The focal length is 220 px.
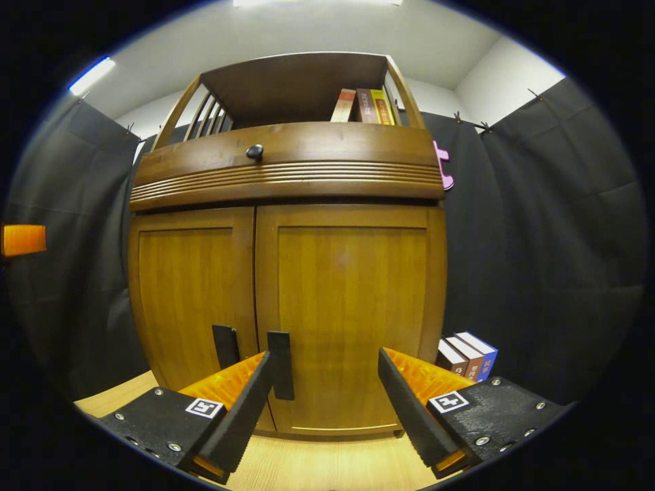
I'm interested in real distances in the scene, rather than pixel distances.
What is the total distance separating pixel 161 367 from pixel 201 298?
0.806ft

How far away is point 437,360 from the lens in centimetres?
38.9

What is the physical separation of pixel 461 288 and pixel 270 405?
82.4 centimetres

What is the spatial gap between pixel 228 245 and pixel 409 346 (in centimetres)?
32.0

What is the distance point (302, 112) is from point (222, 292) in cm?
76.9

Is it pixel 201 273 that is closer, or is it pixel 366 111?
pixel 201 273

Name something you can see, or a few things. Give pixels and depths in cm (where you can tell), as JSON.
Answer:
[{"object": "wooden floor", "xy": [315, 464]}, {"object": "wooden shoe cabinet", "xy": [288, 177], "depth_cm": 27.8}, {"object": "round knob", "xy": [253, 151], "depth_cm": 26.8}]

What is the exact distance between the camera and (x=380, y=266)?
11.40 inches

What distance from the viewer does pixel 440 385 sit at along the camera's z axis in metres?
0.082

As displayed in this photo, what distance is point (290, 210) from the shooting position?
28.9cm

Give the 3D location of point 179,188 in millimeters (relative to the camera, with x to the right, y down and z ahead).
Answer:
(-234, -105, 280)

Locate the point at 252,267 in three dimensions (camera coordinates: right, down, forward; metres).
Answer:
(-0.105, 0.035, 0.291)

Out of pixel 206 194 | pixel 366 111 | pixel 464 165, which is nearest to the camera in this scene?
pixel 206 194

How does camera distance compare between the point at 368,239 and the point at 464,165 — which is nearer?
the point at 368,239

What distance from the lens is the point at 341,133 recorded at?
0.288 meters

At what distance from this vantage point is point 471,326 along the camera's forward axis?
0.737 meters

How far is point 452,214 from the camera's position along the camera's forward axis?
795 mm

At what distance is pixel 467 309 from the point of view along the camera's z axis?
75.2 cm
